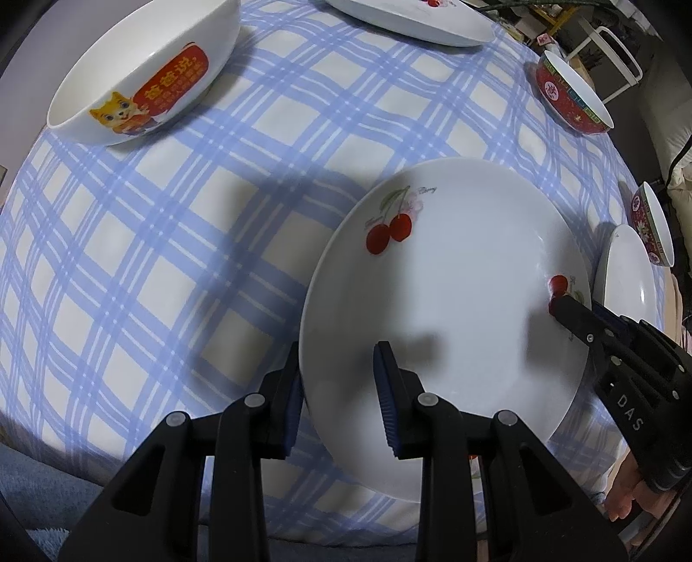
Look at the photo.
> Check which of the spot at 326,206 and the spot at 177,447 is farther from the camera.
a) the spot at 177,447
b) the spot at 326,206
b
> Check which of the spot at 551,279 and the spot at 195,73 is farther from the camera.
a) the spot at 551,279
b) the spot at 195,73
a
> Check which of the spot at 531,148 and the spot at 139,204 is farther from the camera.
a) the spot at 139,204
b) the spot at 531,148
b
> how far apart the spot at 177,447 and the spot at 531,148
a) 10 inches
b) 5 inches
c) 3 inches
a
> How far is the spot at 441,161 from me, looking through this camera?
a) 7 inches
b) 3 inches
c) 4 inches
c
> What's the 3D distance the spot at 551,279 to the spot at 326,206?
a) 3 inches
b) 6 inches
b
> What distance separates the spot at 195,73 from the spot at 441,161?
a) 20 inches
b) 5 inches
c) 10 inches
b
